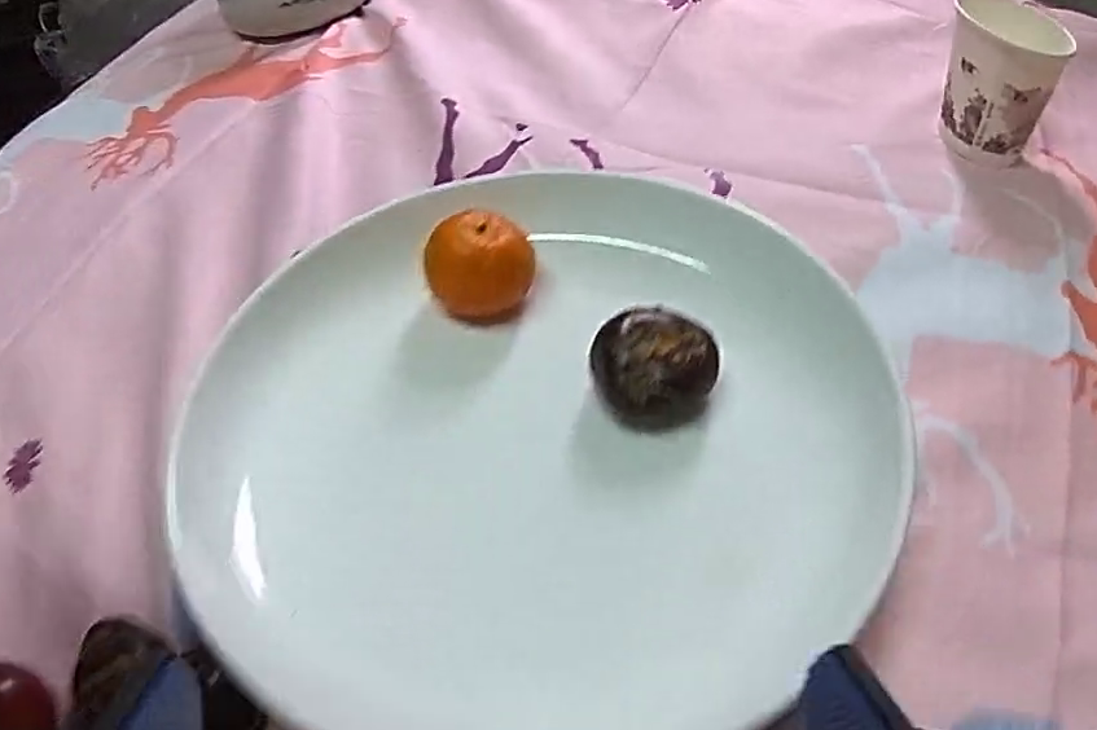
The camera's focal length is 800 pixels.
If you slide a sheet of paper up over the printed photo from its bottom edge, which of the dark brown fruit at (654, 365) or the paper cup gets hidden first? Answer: the dark brown fruit
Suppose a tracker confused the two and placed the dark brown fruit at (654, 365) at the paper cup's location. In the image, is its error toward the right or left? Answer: right
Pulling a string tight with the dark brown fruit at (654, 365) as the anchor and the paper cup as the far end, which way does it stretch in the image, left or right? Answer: right
